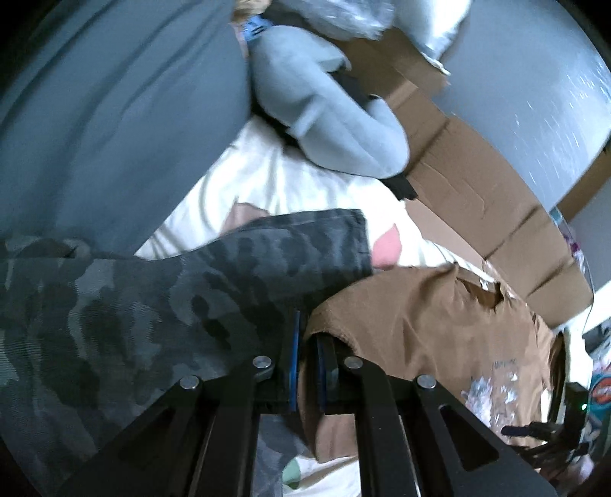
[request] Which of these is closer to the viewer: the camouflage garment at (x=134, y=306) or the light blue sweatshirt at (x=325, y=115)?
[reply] Pretty sure it's the camouflage garment.
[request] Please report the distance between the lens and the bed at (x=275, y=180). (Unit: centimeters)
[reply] About 25.5 centimeters.
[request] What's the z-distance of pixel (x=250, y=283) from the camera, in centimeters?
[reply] 23.2 centimeters from the camera.
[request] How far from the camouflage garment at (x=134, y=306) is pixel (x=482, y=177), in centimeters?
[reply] That's roughly 57.9 centimeters.
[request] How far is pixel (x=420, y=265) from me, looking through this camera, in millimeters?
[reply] Maybe 337 millimeters.
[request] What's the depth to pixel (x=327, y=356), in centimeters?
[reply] Depth: 8.8 centimeters.
